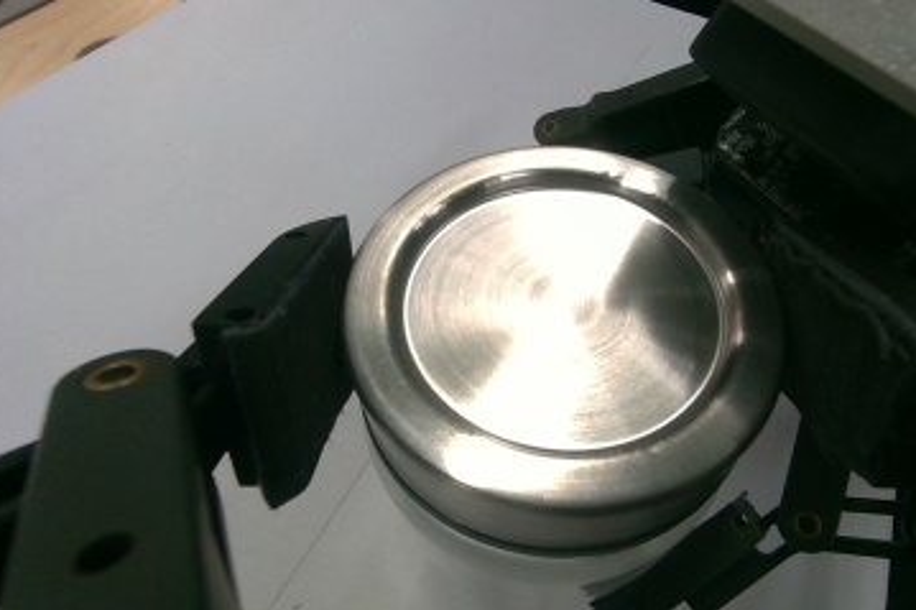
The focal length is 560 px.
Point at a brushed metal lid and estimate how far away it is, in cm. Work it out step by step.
Location: (562, 312)
Edge pixels: (348, 349), (779, 349)
Span in pixels = 779 - 348 = 431 px
True span ≈ 6.8 cm
Depth = focal length × true span / span in pixels = 560 × 6.8 / 431 = 8.8 cm
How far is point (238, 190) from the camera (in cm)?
29.3
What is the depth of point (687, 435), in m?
0.080
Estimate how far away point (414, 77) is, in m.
0.356
